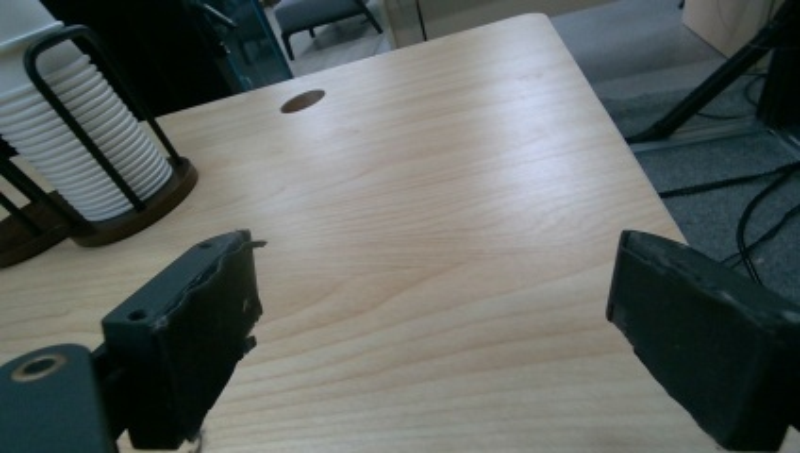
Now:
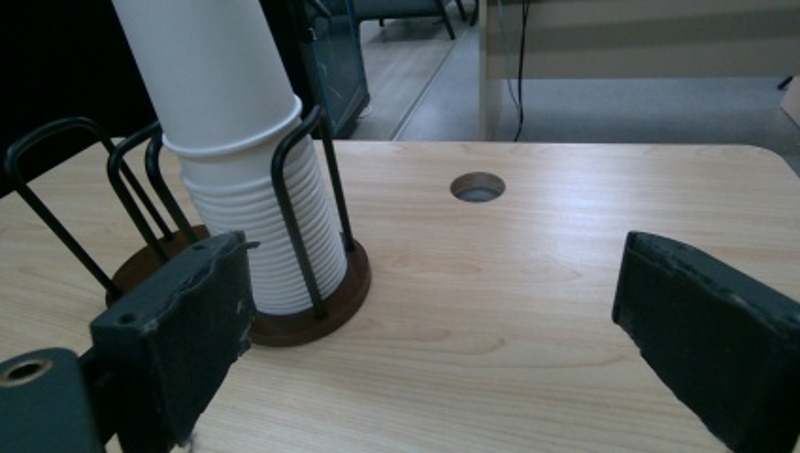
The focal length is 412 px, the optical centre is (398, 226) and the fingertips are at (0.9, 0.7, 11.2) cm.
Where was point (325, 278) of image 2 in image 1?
[140, 181]
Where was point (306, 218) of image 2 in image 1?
[90, 122]
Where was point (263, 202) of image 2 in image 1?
[37, 108]
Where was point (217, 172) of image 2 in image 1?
out of view
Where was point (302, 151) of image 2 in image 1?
[72, 61]
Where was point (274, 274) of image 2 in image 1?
[82, 180]
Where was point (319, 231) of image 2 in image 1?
[114, 136]
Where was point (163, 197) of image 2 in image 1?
out of view
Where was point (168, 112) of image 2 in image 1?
out of view
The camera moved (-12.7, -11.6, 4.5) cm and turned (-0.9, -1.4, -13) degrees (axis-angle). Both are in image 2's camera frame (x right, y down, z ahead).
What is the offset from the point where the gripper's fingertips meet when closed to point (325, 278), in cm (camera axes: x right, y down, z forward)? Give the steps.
Same point in image 1: (140, 181)
Lens distortion: small
Corrected for the turn = (140, 181) rotated by (0.9, 1.4, 13) degrees = (170, 120)
Disparity in y = 120 - 278 = -158 px
Pixels from centre = 120 - 226 = -106 px
Depth = (focal length * move down - pixels from centre * move ahead) / disparity = (412 * (-11.6) - (-106) * 4.5) / (-158) = (-4779.2 - (-477)) / (-158) = -4302.2 / (-158) = 27.2 cm
Right of the camera = (x - centre x) * depth / focal length = (325 - 398) * 27.2 / 412 = -4.8 cm
Down from the camera = (y - centre y) * depth / focal length = (278 - 226) * 27.2 / 412 = 3.4 cm
Offset = (right, down, depth) - fingertips = (-4.8, 3.4, 27.2) - (0.9, 0.7, 11.2) = (-5.7, 2.7, 16.0) cm
Between the fingers? no
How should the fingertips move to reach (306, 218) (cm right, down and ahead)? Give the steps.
Same point in image 1: (90, 122)
Lens distortion: small
Corrected for the turn = (90, 122) rotated by (0.9, 1.4, 13) degrees = (135, 52)
Disparity in x = 135 - 306 = -171 px
Pixels from centre = 135 - 398 = -263 px
Depth = (focal length * move right - pixels from centre * move ahead) / disparity = (412 * (-12.7) - (-263) * 4.5) / (-171) = (-5232.4 - (-1183.5)) / (-171) = -4048.9 / (-171) = 23.7 cm
Right of the camera = (x - centre x) * depth / focal length = (306 - 398) * 23.7 / 412 = -5.3 cm
Down from the camera = (y - centre y) * depth / focal length = (218 - 226) * 23.7 / 412 = -0.5 cm
Offset = (right, down, depth) - fingertips = (-5.3, -0.5, 23.7) - (0.9, 0.7, 11.2) = (-6.2, -1.2, 12.5) cm
Between the fingers? no
